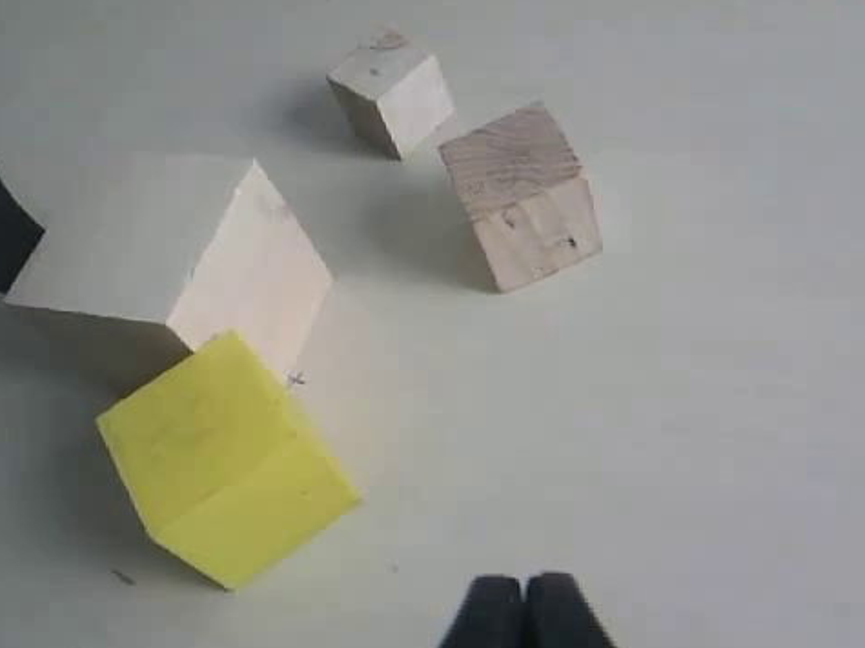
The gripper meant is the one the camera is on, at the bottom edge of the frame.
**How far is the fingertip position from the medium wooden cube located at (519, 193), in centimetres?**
25.8 cm.

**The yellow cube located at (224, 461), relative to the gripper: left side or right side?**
Left.

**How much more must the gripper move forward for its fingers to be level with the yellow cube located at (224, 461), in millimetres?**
179 mm.

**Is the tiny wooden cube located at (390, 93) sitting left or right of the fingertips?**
Left.

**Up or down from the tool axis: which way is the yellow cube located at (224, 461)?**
Down.

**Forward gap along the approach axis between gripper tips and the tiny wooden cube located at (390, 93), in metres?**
0.347 m.

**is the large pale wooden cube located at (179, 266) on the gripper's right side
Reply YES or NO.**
NO.

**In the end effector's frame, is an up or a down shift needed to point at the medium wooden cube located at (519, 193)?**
Up.

